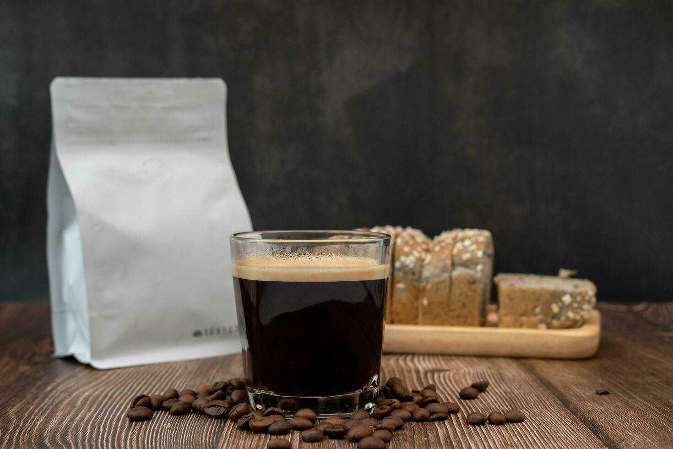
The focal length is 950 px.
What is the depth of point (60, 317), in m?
0.619
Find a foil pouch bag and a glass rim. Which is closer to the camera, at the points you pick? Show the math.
Foil pouch bag: pixel (142, 221), depth ≈ 60.2 cm
Glass rim: pixel (336, 232), depth ≈ 53.3 cm
Comparison: 53.3 < 60.2
Closer: glass rim
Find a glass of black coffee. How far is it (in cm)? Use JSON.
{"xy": [312, 317], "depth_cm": 48.0}
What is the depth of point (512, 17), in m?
0.779
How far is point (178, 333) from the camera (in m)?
0.612
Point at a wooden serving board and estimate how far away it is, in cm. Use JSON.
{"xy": [496, 341], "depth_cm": 61.8}
